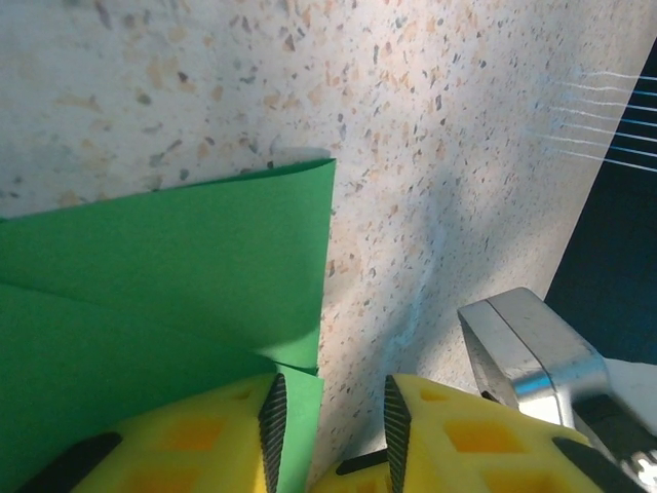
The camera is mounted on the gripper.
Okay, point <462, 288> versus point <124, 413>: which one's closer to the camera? point <124, 413>
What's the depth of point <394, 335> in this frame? about 153 millimeters
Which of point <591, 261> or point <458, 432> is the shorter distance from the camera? point <458, 432>
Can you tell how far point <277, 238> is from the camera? about 77 millimeters
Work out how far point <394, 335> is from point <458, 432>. about 86 millimeters
